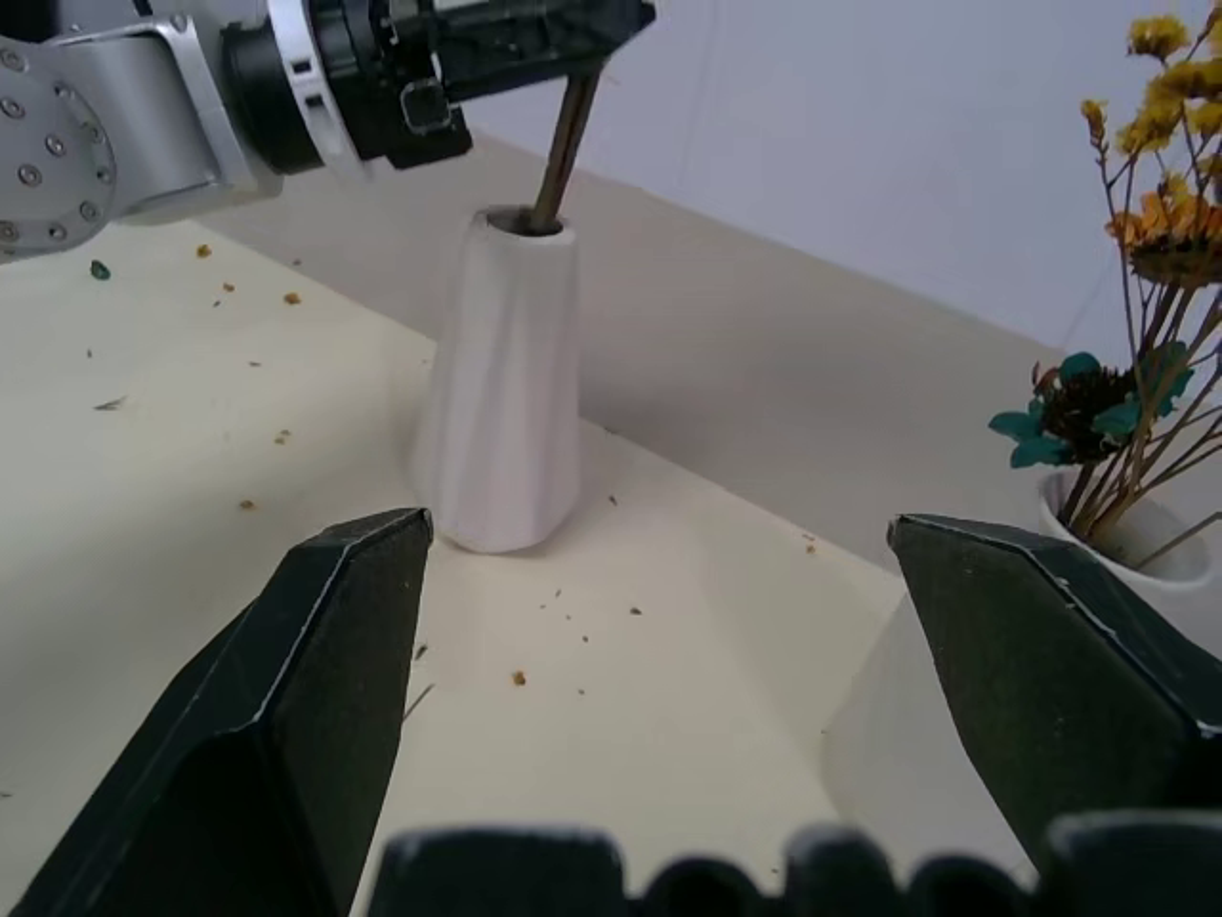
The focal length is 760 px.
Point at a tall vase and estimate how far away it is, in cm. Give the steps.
Position in the image: (493, 453)
Endpoints: (495, 209), (495, 553)
Span in pixels = 553 - 209 = 344 px
Actual span ≈ 15.0 cm
Distance = focal length · actual span / span in pixels = 760 · 15.0 / 344 = 33.1 cm
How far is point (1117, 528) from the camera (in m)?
0.213
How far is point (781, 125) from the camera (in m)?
0.686
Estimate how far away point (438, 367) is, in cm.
31.6
